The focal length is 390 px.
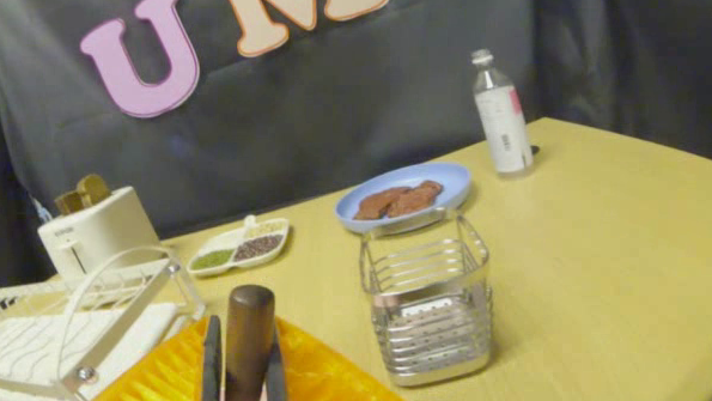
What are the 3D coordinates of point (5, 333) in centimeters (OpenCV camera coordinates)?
(-50.8, 26.2, 38.9)

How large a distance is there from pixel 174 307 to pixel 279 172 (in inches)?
20.78

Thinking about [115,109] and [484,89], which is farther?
[115,109]

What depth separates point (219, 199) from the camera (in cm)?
89.7

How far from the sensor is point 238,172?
87.5 cm

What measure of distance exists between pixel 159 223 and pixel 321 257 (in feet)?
1.998

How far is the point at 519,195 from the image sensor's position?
0.500m

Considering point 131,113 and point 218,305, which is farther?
point 131,113

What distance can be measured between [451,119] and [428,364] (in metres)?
0.688

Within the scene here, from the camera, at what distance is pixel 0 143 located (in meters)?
0.783

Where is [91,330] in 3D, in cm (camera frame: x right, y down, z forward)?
(-31.8, 20.4, 39.0)

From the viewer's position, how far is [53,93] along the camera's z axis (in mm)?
778

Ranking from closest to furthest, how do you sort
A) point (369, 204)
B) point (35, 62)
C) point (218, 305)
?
point (218, 305) → point (369, 204) → point (35, 62)

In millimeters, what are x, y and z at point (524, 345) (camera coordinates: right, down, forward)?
(135, 124, 259)

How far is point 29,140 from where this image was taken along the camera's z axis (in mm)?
815

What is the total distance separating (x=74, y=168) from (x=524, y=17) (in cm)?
121.5

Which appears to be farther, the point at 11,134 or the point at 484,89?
the point at 11,134

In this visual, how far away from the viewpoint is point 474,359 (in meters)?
0.236

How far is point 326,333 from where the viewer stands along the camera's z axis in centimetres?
34.8

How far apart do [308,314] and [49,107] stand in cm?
96.1

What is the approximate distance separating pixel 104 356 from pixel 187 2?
85.4cm

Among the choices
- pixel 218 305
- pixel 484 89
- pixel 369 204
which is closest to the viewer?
pixel 218 305

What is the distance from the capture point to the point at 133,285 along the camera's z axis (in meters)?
0.454
